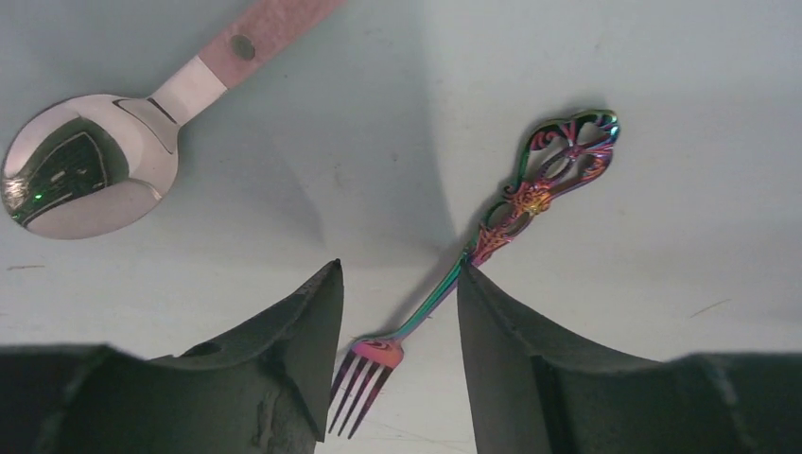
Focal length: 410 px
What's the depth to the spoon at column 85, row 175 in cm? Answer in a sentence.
The estimated depth of the spoon at column 85, row 175 from the camera is 12.3 cm.
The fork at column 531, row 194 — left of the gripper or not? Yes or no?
No.
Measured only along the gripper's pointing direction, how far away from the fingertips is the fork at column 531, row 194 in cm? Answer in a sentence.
The forward distance from the fingertips along the gripper's axis to the fork at column 531, row 194 is 0.8 cm.
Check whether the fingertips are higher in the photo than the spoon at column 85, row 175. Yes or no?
No.
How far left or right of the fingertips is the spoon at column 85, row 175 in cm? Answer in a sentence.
The horizontal offset in the image from the tool tip to the spoon at column 85, row 175 is 9.5 cm left.
